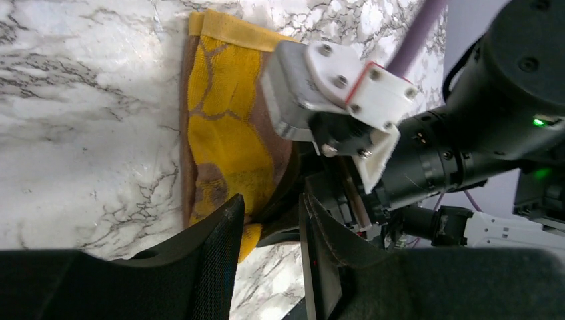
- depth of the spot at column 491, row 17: 63.2 cm
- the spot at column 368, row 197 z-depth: 15.7 cm
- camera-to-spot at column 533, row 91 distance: 10.3 cm
